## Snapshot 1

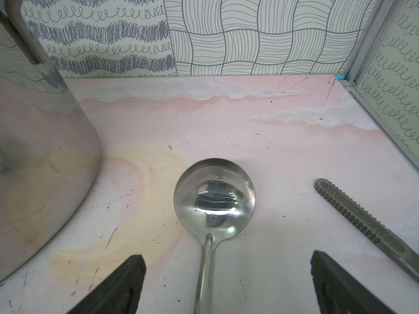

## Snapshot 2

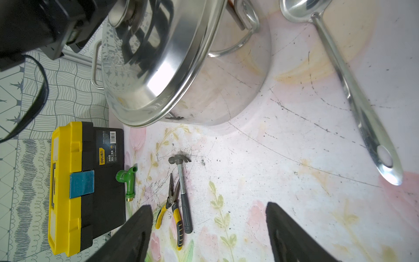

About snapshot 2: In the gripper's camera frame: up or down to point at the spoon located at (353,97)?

Up

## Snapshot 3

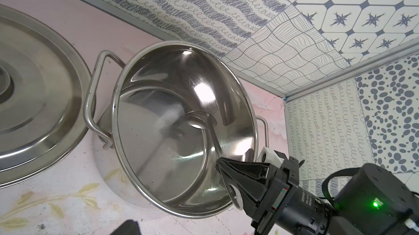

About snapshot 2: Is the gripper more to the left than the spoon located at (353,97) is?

Yes

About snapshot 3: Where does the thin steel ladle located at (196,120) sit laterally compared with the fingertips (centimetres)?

Left: 9.6 centimetres

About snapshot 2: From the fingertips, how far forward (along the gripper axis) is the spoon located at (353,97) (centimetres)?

12.4 centimetres

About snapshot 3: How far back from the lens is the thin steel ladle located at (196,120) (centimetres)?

50.4 centimetres

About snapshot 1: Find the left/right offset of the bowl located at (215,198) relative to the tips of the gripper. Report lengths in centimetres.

Left: 1.0 centimetres

